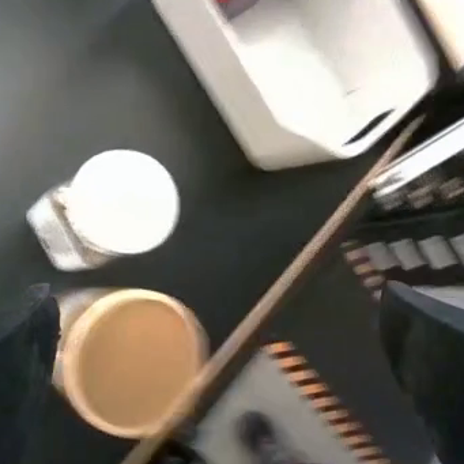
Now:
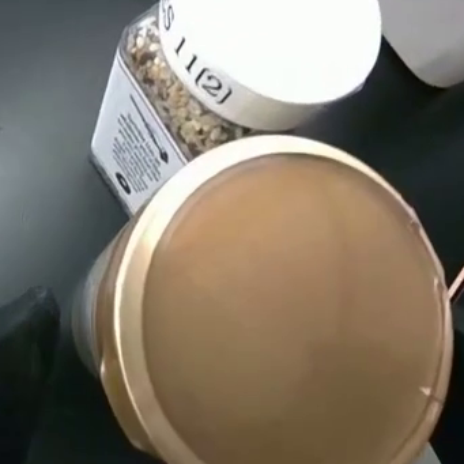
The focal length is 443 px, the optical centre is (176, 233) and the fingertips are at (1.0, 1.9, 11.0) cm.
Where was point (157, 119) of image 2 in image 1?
[65, 234]
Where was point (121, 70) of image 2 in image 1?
[48, 205]
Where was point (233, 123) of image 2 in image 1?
[99, 251]
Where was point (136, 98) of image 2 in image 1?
[55, 220]
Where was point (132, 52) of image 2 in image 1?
[55, 201]
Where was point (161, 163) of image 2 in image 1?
[68, 250]
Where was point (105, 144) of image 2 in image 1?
[36, 224]
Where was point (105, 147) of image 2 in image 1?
[36, 224]
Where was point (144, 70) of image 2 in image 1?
[61, 212]
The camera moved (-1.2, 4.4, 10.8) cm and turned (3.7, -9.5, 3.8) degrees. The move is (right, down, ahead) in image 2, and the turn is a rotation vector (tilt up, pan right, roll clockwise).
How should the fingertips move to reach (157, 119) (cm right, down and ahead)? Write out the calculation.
In image 1: (65, 234)
Lens distortion: small
With the camera's turn undone = (65, 234) rotated by (-3.7, 9.5, -3.8) degrees = (142, 267)
Disparity in y = 267 - 119 = 148 px
Pixels from centre = 267 - 233 = 34 px
Depth = (focal length * move down - pixels from centre * move ahead) / disparity = (443 * 4.4 - 34 * 10.8) / 148 = (1949.2 - 367.2) / 148 = 1582 / 148 = 10.7 cm
Right of the camera = (x - centre x) * depth / focal length = (157 - 176) * 10.7 / 443 = -0.5 cm
Down from the camera = (y - centre y) * depth / focal length = (119 - 233) * 10.7 / 443 = -2.8 cm
From the fingertips = (right, down, depth) - fingertips = (-0.5, -2.8, 10.7) - (1.0, 1.9, 11.0) = (-1.5, -4.7, -0.3) cm
Between the fingers? no
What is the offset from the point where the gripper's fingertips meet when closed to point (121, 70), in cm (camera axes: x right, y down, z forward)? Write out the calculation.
In image 1: (48, 205)
Lens distortion: small
With the camera's turn undone = (48, 205) rotated by (-3.7, 9.5, -3.8) degrees = (124, 240)
Disparity in y = 240 - 70 = 170 px
Pixels from centre = 240 - 233 = 7 px
Depth = (focal length * move down - pixels from centre * move ahead) / disparity = (443 * 4.4 - 7 * 10.8) / 170 = (1949.2 - 75.6) / 170 = 1873.6 / 170 = 11.0 cm
Right of the camera = (x - centre x) * depth / focal length = (121 - 176) * 11.0 / 443 = -1.4 cm
Down from the camera = (y - centre y) * depth / focal length = (70 - 233) * 11.0 / 443 = -4.0 cm
From the fingertips = (right, down, depth) - fingertips = (-1.4, -4.0, 11.0) - (1.0, 1.9, 11.0) = (-2.4, -5.9, 0.0) cm
Between the fingers? no
